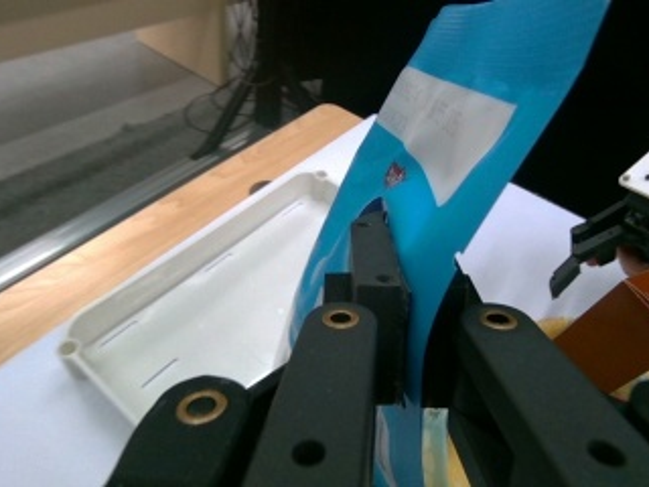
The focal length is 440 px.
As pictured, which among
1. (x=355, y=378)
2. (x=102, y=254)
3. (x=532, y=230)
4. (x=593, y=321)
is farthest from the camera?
(x=532, y=230)

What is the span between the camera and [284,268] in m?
0.468

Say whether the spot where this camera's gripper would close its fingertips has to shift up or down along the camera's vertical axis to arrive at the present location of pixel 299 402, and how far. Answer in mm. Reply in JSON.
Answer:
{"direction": "down", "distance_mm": 18}

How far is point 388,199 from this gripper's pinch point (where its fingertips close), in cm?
1.6

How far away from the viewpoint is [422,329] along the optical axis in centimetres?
8.1

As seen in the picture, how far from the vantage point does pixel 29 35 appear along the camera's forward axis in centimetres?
134.6

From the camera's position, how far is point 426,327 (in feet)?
0.264

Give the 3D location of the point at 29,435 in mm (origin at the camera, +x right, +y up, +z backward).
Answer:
(-219, -143, -336)

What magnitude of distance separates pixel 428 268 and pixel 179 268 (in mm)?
382

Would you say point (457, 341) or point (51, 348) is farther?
point (51, 348)

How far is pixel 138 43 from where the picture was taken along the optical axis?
2.175 meters

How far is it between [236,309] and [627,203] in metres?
0.377

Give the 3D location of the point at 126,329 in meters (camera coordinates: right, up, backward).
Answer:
(-0.175, -0.077, -0.400)

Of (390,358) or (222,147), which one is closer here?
(390,358)

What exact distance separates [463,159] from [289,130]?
2.038ft

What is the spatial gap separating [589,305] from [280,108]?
1517 millimetres

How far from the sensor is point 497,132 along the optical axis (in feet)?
0.257

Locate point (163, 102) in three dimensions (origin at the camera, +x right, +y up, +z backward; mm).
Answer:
(-671, 589, -1871)

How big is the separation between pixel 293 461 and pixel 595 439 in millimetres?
35

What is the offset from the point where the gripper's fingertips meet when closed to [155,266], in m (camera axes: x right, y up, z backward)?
(-0.168, -0.019, -0.296)

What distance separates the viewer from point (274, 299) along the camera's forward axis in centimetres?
44.0

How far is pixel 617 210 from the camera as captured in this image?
39.8 centimetres

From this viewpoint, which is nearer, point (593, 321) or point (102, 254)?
point (593, 321)

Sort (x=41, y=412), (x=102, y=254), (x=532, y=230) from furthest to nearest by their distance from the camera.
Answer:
(x=532, y=230) > (x=102, y=254) > (x=41, y=412)

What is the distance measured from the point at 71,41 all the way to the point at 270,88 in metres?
0.654

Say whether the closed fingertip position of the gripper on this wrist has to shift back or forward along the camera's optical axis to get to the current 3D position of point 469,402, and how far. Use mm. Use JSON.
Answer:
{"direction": "back", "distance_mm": 34}

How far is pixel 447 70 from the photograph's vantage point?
0.103m
